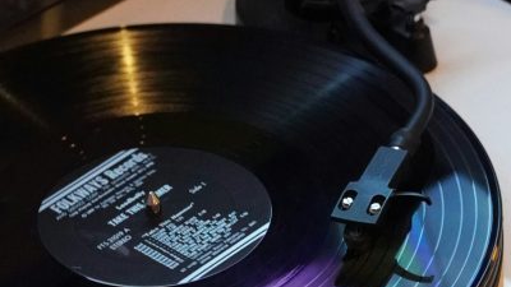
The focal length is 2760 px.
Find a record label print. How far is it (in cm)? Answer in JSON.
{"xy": [155, 218], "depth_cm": 117.9}
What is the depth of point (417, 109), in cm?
118.5
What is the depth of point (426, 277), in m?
1.137
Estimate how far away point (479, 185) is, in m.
1.174
